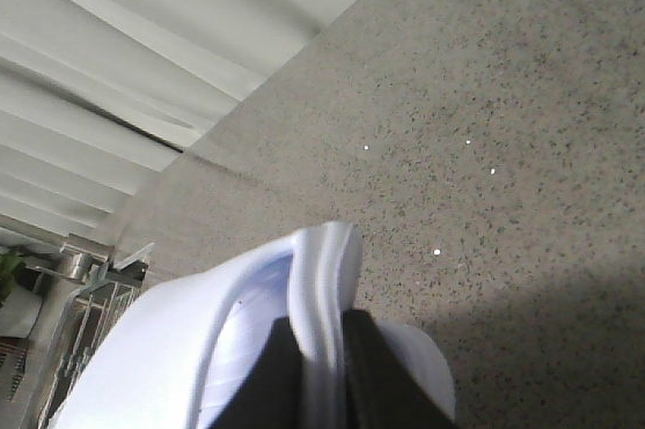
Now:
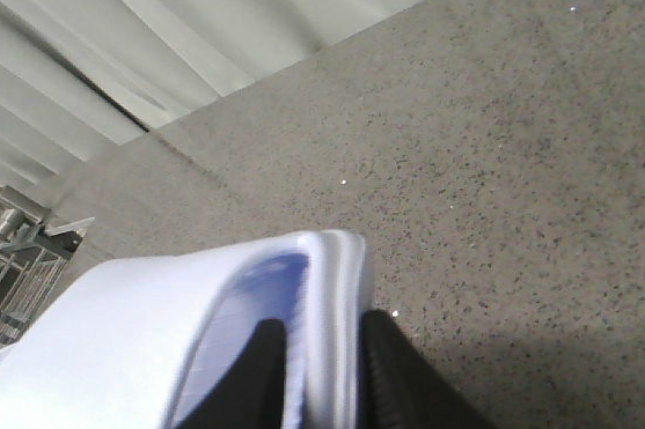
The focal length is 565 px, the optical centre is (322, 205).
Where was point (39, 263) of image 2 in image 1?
[116, 297]
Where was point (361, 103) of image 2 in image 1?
[367, 70]
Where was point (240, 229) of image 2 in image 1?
[284, 216]
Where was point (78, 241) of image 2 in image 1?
[145, 268]
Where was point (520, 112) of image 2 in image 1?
[513, 37]
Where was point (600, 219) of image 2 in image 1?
[604, 114]
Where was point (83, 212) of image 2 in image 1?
[143, 240]
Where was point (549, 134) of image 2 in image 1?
[543, 50]
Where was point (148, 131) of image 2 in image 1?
[182, 151]
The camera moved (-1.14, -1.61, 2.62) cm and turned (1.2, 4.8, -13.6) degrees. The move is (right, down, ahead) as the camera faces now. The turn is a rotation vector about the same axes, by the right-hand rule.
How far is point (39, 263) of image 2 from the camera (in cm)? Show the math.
Same point in image 1: (116, 297)
Lens distortion: small
Corrected for the turn = (116, 297) rotated by (-1.2, -4.8, 13.6) degrees = (42, 254)
Disparity in y = 254 - 263 = -9 px, too small to triangulate
Depth by eye ~ 114.1 cm
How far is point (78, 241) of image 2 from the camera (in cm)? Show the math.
Same point in image 1: (145, 268)
Lens distortion: small
Corrected for the turn = (145, 268) rotated by (-1.2, -4.8, 13.6) degrees = (80, 231)
Disparity in y = 231 - 241 = -10 px
Pixels from centre = 231 - 205 = 26 px
Depth = (focal length * move down - pixels from centre * move ahead) / disparity = (565 * (-1.61) - 26 * 2.62) / (-10) = (-909.65 - 68.12) / (-10) = -977.77 / (-10) = 97.8 cm
